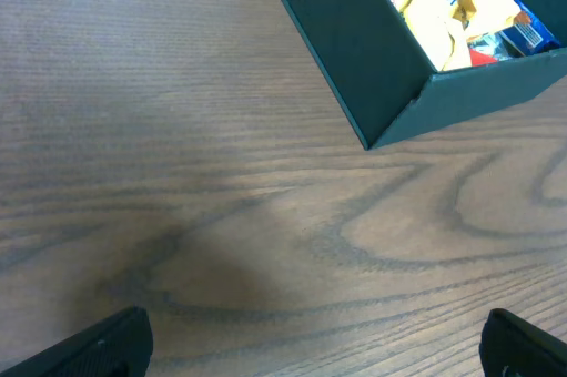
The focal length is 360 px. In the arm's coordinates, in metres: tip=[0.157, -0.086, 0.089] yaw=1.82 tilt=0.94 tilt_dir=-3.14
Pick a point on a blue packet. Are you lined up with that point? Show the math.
Blue packet: pixel (530, 38)
Where the gripper would land if lowered straight down: (246, 347)
Gap right in the image ≈ 0.215 m
Gap up in the image ≈ 0.249 m
Image right, in the arm's axes = (cos(yaw), sin(yaw)) = (cos(1.82), sin(1.82)) = (-0.247, 0.969)
Image up, in the arm's axes = (-sin(yaw), cos(yaw)) = (-0.969, -0.247)
Move = gap right * image right + gap up * image up = 0.215 * (-0.247, 0.969) + 0.249 * (-0.969, -0.247) = (-0.294, 0.147) m
Target = tip + move = (0.157, -0.086) + (-0.294, 0.147) = (-0.137, 0.061) m
Length of the move = sqrt((-0.294)^2 + 0.147^2) = 0.329 m
Lined up (within 0.02 m)? 0.329 >= 0.02, so no
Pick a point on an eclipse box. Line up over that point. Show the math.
Eclipse box: pixel (403, 100)
Where the gripper would land if lowered straight down: (246, 347)
Gap right in the image ≈ 0.076 m
Gap up in the image ≈ 0.140 m
Image right, in the arm's axes = (cos(yaw), sin(yaw)) = (cos(1.82), sin(1.82)) = (-0.247, 0.969)
Image up, in the arm's axes = (-sin(yaw), cos(yaw)) = (-0.969, -0.247)
Move = gap right * image right + gap up * image up = 0.076 * (-0.247, 0.969) + 0.140 * (-0.969, -0.247) = (-0.154, 0.039) m
Target = tip + move = (0.157, -0.086) + (-0.154, 0.039) = (0.003, -0.047) m
Length of the move = sqrt((-0.154)^2 + 0.039^2) = 0.159 m
Already lined up (within 0.02 m)? 0.159 >= 0.02, so no
